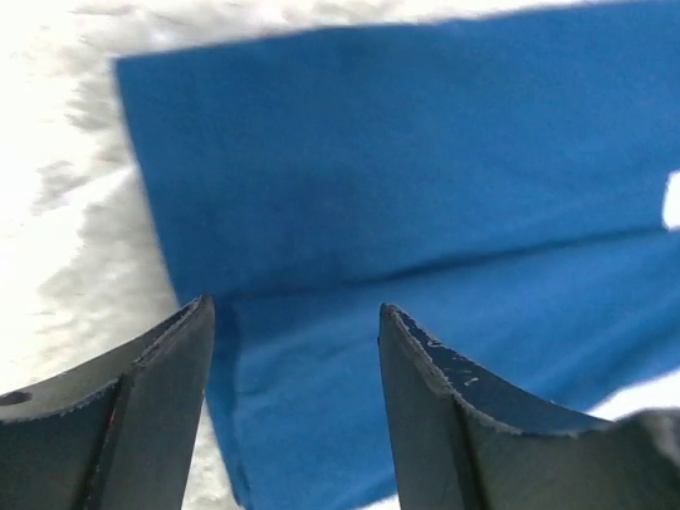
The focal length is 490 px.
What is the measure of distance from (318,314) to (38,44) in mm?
130

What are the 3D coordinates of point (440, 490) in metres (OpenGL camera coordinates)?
(0.016, -0.037, -0.079)

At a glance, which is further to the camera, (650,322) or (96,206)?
(650,322)

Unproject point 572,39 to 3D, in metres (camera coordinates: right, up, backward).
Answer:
(0.094, 0.087, -0.202)

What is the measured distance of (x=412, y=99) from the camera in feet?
0.593

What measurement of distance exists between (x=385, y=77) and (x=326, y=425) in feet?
0.488

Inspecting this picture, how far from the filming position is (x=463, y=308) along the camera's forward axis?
23.0 centimetres

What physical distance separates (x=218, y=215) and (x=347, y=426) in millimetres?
120

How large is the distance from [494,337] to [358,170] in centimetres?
12.0

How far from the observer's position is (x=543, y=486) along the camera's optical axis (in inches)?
2.00

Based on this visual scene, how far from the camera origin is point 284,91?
0.526 ft

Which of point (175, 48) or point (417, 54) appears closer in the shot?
point (175, 48)

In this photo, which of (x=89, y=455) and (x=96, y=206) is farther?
(x=96, y=206)

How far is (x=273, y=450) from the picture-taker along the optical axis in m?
0.211

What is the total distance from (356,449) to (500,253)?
115 millimetres

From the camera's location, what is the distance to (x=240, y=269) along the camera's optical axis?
178 millimetres

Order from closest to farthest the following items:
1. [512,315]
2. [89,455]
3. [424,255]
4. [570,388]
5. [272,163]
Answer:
[89,455] < [272,163] < [424,255] < [512,315] < [570,388]

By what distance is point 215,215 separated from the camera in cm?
16.6

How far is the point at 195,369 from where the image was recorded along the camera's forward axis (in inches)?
4.94

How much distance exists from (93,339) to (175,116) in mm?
82

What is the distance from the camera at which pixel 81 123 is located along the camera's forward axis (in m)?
0.141

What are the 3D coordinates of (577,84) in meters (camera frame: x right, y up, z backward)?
(0.100, 0.072, -0.210)

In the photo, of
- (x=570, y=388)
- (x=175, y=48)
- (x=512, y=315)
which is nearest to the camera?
(x=175, y=48)
